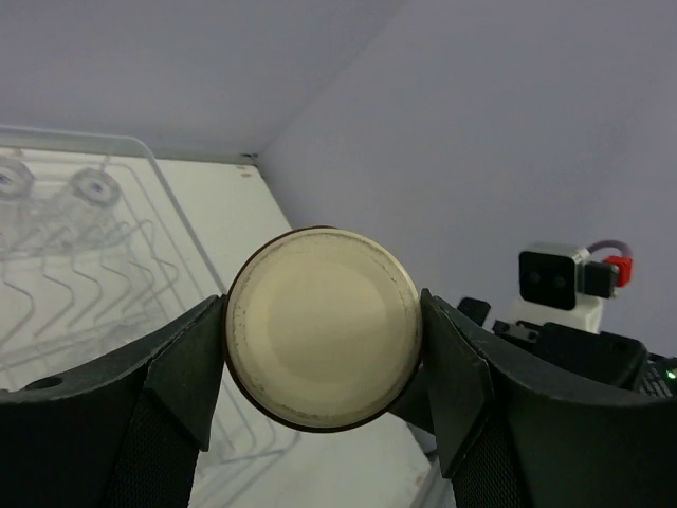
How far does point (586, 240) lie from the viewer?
65.8 cm

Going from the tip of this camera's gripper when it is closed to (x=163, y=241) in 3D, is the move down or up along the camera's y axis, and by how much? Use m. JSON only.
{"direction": "up", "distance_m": 0.047}

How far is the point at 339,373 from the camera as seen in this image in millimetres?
127

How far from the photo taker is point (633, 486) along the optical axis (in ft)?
0.14

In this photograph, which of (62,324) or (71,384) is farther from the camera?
(62,324)

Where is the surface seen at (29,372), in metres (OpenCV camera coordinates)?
(-0.300, 0.109, 0.386)

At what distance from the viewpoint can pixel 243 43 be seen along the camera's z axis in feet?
1.96

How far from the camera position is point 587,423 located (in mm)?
46

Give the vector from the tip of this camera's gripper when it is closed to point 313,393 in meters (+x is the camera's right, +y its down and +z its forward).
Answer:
(-0.001, 0.017, -0.022)

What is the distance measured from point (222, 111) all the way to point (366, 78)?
0.930 ft

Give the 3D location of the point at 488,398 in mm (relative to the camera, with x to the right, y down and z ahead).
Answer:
(27, 27, 78)

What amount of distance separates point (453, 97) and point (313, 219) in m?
0.37

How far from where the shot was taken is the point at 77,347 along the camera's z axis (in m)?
0.43

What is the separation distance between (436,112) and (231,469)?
0.65 meters

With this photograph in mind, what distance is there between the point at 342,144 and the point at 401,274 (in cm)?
74.8

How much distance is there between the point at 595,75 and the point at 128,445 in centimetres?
75.4

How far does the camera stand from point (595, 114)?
62.8cm

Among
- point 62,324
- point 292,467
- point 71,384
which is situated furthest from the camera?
point 292,467

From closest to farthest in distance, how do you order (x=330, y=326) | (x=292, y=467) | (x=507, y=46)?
(x=330, y=326), (x=292, y=467), (x=507, y=46)

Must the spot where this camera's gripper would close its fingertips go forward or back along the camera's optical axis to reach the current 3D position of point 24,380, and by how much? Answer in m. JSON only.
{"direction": "forward", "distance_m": 0.233}

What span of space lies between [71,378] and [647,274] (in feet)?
2.46

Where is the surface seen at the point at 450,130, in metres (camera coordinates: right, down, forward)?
(0.188, -0.227, 0.738)

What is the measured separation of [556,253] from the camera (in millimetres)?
283

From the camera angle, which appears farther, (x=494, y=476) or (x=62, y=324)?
(x=62, y=324)

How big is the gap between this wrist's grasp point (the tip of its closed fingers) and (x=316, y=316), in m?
0.02

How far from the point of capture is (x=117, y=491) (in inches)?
3.09
